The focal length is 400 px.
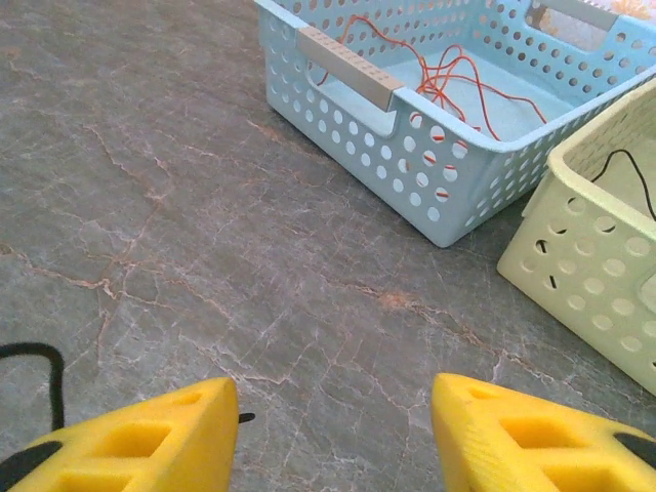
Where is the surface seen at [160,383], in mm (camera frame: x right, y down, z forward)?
(-75, 62, 174)

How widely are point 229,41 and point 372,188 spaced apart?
251 millimetres

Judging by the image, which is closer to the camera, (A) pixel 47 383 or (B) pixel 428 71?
(A) pixel 47 383

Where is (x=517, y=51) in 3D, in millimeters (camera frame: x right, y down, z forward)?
(193, -199, 413)

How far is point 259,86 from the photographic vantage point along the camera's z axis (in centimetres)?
34.9

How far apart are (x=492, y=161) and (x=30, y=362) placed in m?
0.23

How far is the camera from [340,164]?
28.3 cm

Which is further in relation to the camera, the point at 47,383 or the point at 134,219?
the point at 134,219

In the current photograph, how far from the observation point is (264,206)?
25.4 centimetres

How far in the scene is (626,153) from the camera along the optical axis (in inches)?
12.43

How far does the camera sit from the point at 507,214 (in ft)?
0.91

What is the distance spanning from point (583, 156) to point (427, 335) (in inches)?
5.38

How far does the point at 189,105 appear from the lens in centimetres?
31.8

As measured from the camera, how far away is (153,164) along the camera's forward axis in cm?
26.6

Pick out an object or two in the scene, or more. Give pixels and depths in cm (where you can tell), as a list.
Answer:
- blue basket [410, 154]: 22.4 cm
- black cable [46, 354]

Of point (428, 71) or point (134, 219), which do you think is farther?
point (428, 71)

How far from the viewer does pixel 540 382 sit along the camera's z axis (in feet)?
0.65

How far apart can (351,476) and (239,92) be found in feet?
0.97
